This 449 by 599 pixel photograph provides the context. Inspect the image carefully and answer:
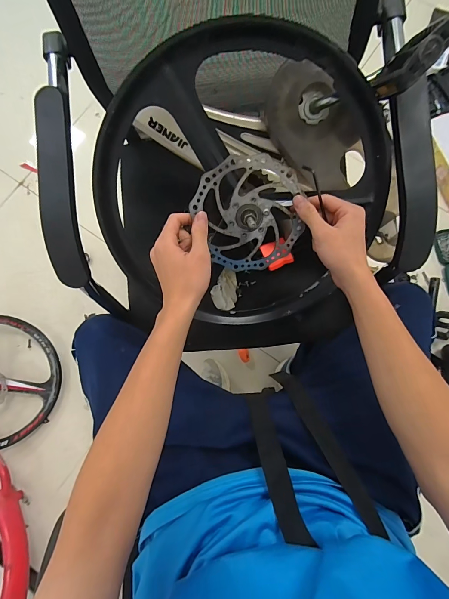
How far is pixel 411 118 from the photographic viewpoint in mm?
394

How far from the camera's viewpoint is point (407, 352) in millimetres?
332

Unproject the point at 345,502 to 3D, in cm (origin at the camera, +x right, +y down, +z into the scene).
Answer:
(15.4, 25.7, 37.9)

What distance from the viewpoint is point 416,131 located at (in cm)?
39.4

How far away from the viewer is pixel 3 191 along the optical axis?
1.149 metres

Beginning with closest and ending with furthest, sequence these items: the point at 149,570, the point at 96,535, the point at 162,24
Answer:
the point at 96,535 → the point at 149,570 → the point at 162,24

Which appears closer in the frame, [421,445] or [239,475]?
[421,445]

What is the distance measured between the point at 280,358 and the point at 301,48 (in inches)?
32.41

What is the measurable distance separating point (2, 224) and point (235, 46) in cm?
101.7

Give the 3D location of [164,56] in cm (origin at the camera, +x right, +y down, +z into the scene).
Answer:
(-6.9, -27.6, 33.9)

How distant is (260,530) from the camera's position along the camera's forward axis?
0.339m

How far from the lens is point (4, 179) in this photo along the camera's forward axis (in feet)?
3.760

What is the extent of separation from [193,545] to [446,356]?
966 mm

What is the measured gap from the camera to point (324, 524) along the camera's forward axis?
35.1 cm

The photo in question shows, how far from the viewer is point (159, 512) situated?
42.6cm

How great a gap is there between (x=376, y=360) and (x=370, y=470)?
221 mm

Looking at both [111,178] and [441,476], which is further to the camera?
[111,178]

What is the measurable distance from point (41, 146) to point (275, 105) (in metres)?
0.333

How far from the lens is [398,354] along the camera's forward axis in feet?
1.093

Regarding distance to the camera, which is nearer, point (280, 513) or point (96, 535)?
point (96, 535)

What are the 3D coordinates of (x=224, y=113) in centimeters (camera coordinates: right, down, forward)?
(0.0, -28.4, 45.6)

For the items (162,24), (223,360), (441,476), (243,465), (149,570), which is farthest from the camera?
(223,360)

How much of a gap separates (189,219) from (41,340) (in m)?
0.836
